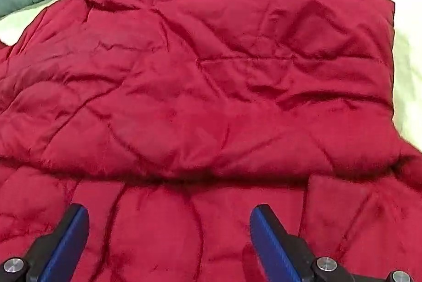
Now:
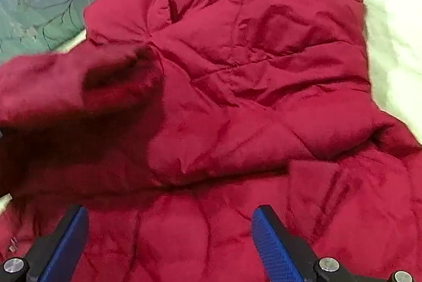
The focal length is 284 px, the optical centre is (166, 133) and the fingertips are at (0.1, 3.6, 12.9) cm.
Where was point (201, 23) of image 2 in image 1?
[225, 3]
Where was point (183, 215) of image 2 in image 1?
[170, 213]
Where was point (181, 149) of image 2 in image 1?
[180, 139]
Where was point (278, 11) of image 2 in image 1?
[317, 11]
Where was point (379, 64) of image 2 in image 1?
[398, 93]
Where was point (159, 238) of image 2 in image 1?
[137, 236]
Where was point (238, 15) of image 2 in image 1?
[270, 4]
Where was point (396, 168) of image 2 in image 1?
[416, 203]
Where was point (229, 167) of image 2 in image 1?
[240, 170]
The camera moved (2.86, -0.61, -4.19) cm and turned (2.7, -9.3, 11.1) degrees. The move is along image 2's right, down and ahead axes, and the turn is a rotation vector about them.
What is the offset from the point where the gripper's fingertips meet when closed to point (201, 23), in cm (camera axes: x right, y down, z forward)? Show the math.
Match in image 1: (225, 3)
Lens distortion: significant, but it mostly cancels in the depth
Without the rotation = (225, 3) rotated by (-2.7, 9.3, -11.1) degrees = (247, 0)
Shift in x = 247 - 201 = 46 px
Pixels from centre = 247 - 166 = 81 px
Depth = (focal length × move right - pixels from centre × move ahead) / shift = (284 × 2.86 - 81 × (-4.19)) / 46 = (812.24 - (-339.39)) / 46 = 1151.63 / 46 = 25.0 cm
Right of the camera ≈ 3.3 cm
Down from the camera ≈ -10.2 cm
From the fingertips = (right, down, depth) - fingertips = (3.3, -10.2, 25.0) - (0.1, 3.6, 12.9) = (3.2, -13.8, 12.1) cm
Is that point where the fingertips would close? no
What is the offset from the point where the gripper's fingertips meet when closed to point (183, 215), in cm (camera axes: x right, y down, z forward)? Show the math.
Match in image 1: (170, 213)
Lens distortion: small
Without the rotation = (170, 213) rotated by (-2.7, 9.3, -11.1) degrees = (234, 222)
Shift in x = 234 - 183 = 51 px
Pixels from centre = 234 - 166 = 68 px
Depth = (focal length × move right - pixels from centre × move ahead) / shift = (284 × 2.86 - 68 × (-4.19)) / 51 = (812.24 - (-284.92)) / 51 = 1097.16 / 51 = 21.5 cm
Right of the camera ≈ 1.3 cm
Down from the camera ≈ 6.5 cm
From the fingertips = (right, down, depth) - fingertips = (1.3, 6.5, 21.5) - (0.1, 3.6, 12.9) = (1.2, 2.9, 8.6) cm
Is that point where the fingertips would close? no
